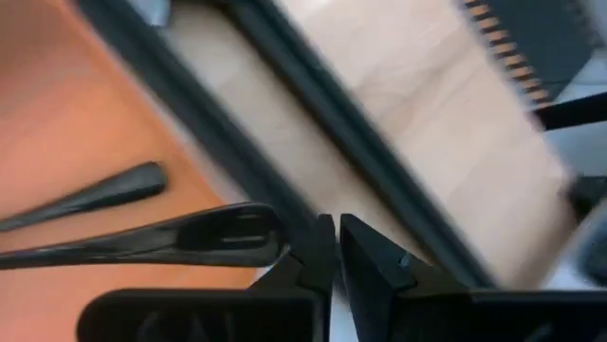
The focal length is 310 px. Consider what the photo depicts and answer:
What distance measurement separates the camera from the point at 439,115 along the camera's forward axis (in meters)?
0.202

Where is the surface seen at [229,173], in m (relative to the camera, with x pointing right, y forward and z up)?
(-0.037, 0.151, 0.000)

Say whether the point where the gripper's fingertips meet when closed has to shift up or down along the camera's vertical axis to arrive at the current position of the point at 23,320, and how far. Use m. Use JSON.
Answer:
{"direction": "down", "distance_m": 0.046}

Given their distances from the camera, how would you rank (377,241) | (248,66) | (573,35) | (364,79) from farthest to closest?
1. (573,35)
2. (364,79)
3. (248,66)
4. (377,241)

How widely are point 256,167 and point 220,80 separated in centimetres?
5.2

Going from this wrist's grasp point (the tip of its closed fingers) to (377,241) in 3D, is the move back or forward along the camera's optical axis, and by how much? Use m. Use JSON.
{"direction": "back", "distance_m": 0.028}

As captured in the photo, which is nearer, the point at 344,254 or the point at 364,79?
the point at 344,254

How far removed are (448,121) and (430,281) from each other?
0.169 m

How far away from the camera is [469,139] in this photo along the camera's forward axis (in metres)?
0.208

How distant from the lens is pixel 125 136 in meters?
0.147

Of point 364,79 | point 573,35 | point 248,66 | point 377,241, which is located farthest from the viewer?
point 573,35

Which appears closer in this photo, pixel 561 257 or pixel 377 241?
pixel 377 241

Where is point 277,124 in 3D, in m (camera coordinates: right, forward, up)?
(-0.015, 0.171, 0.027)

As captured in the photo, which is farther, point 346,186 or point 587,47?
point 587,47

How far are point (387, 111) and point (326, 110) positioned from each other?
0.159ft

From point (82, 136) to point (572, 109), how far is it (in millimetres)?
1319

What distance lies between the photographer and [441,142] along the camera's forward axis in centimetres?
20.2

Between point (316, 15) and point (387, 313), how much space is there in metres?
0.170

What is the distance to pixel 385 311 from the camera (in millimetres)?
63

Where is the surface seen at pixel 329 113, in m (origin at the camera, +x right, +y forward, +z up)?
(0.013, 0.165, 0.032)

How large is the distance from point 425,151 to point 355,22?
0.302 ft

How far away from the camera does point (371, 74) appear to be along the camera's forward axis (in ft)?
0.621

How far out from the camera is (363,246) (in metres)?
0.078

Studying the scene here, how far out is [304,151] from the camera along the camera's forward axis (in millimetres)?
176

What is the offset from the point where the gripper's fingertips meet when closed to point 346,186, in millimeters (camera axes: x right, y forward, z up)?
(14, 73, 10)

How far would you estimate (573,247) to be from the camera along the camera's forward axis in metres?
0.198

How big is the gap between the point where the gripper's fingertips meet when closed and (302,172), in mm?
69
